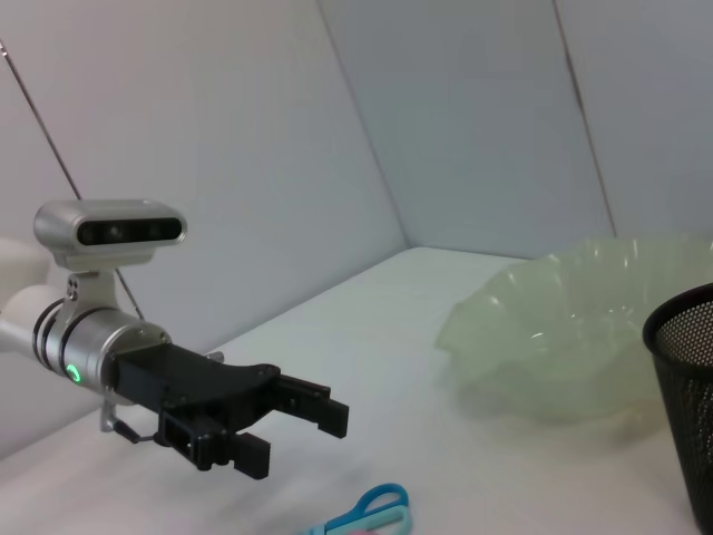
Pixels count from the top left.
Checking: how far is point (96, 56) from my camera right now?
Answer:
76.8 centimeters
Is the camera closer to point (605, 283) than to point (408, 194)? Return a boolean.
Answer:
true
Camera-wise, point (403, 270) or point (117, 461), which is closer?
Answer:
point (117, 461)
